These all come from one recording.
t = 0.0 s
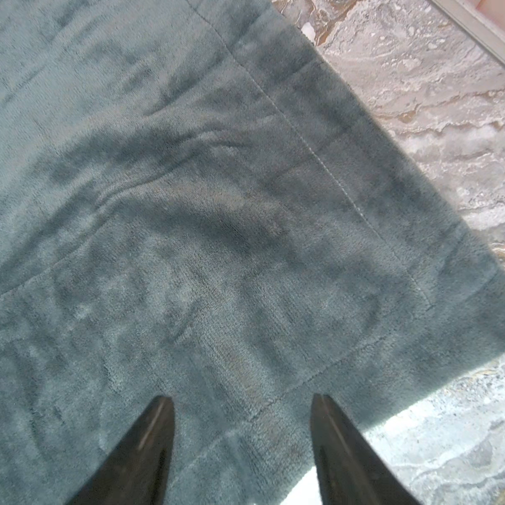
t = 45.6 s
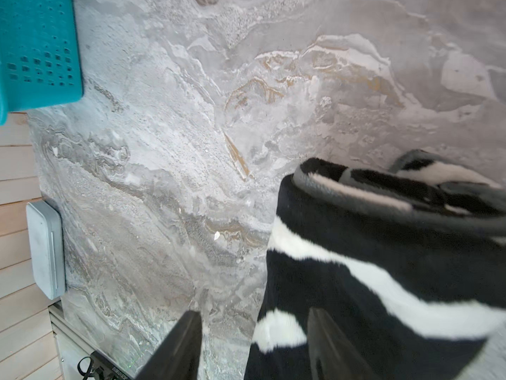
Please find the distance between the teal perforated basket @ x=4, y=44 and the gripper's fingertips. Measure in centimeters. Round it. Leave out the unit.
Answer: 40
